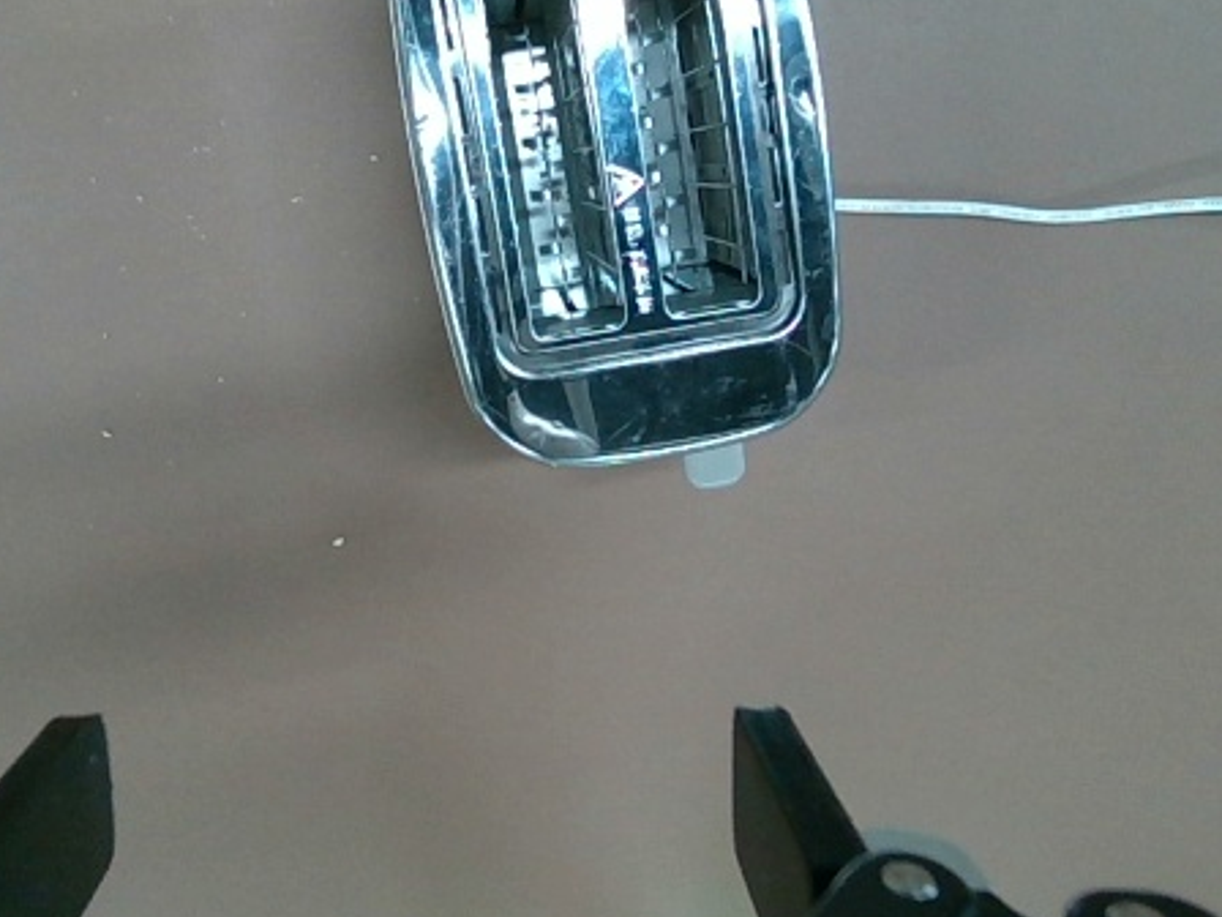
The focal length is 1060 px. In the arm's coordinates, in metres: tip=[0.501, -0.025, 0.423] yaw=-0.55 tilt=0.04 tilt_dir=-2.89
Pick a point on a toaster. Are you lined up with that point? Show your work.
Toaster: pixel (615, 124)
Spot straight below the gripper: (477, 404)
Error right in the image ≈ 0.052 m
Error up in the image ≈ 0.106 m
Image right, in the arm's axes = (cos(yaw), sin(yaw)) = (cos(-0.55), sin(-0.55)) = (0.853, -0.523)
Image up, in the arm's axes = (-sin(yaw), cos(yaw)) = (0.523, 0.853)
Move = error right * image right + error up * image up = 0.052 * (0.853, -0.523) + 0.106 * (0.523, 0.853) = (0.100, 0.063) m
Goal = tip + move = (0.501, -0.025) + (0.100, 0.063) = (0.601, 0.038) m
Length of the move = sqrt(0.100^2 + 0.063^2) = 0.118 m
Lined up (within 0.02 m)? 0.118 >= 0.02, so no
